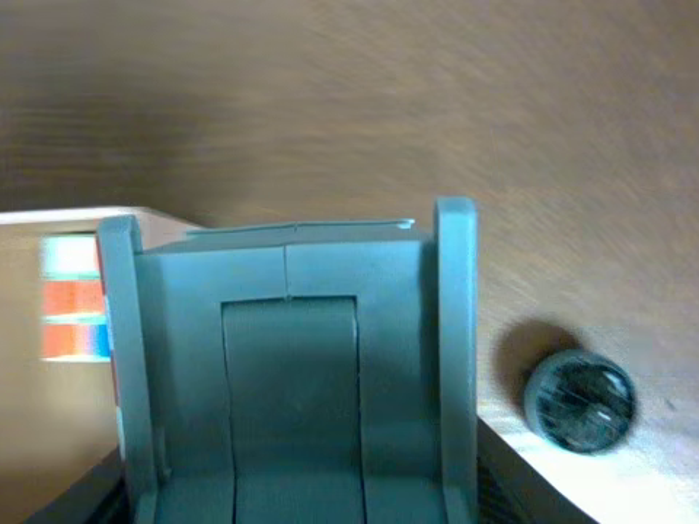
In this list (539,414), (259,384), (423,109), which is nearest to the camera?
(259,384)

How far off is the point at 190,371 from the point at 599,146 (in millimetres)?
264

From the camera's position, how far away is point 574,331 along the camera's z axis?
0.262 meters

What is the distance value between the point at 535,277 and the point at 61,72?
0.942 ft

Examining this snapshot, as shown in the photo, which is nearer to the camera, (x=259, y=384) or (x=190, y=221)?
(x=259, y=384)

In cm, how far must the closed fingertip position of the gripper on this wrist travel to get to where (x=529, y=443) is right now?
20.7

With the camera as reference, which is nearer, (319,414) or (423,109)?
(319,414)

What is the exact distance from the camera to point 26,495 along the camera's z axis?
24.9 centimetres

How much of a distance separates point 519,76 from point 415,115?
0.059m

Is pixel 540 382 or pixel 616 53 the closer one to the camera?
pixel 540 382

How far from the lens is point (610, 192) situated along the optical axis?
0.264 m

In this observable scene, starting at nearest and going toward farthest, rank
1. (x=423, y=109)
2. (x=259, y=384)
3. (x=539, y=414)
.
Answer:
1. (x=259, y=384)
2. (x=539, y=414)
3. (x=423, y=109)

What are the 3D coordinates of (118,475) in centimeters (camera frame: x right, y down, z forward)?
(-3.3, 3.0, 6.3)

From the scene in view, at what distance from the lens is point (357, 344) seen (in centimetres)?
6.6

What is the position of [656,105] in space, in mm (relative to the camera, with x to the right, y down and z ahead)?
(161, -83, 267)

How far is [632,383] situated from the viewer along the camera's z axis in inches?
9.53

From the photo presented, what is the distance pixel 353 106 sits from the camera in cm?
25.9

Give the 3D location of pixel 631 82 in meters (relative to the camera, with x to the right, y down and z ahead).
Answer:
(0.149, -0.096, 0.267)

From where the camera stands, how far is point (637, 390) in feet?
0.863

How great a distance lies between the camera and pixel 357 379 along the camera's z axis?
6.7 cm

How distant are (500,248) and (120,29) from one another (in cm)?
24.4

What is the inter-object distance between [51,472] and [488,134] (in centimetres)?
30.7

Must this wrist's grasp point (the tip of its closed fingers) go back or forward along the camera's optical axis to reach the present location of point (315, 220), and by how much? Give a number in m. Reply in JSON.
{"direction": "forward", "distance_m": 0.164}

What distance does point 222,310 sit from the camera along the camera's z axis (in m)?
0.064

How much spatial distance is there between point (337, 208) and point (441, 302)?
19.8cm

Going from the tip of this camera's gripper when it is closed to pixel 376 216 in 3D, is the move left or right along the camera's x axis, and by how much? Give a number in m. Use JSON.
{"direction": "right", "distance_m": 0.024}

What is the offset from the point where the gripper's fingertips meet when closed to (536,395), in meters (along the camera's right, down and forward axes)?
(0.100, 0.030, 0.143)
